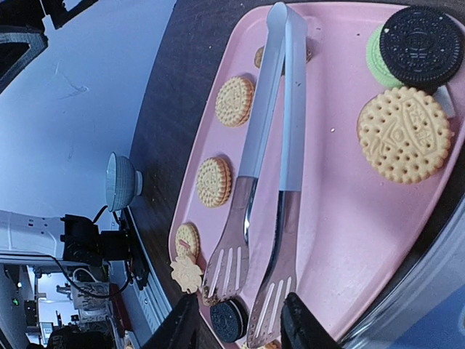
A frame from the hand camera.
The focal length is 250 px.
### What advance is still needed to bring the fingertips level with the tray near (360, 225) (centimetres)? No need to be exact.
About 4 cm

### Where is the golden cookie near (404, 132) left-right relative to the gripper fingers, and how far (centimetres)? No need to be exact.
Right 8 cm

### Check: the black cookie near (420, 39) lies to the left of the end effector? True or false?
False

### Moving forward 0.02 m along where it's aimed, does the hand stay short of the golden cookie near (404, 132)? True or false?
True

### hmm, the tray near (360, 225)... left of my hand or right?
Right

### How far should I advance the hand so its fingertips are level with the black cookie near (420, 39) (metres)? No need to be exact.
About 0.04 m

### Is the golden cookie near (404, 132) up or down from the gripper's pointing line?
Up

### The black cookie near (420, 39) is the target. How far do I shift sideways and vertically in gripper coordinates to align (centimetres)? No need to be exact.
Right 9 cm and up 11 cm

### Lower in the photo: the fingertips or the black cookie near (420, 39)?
The fingertips

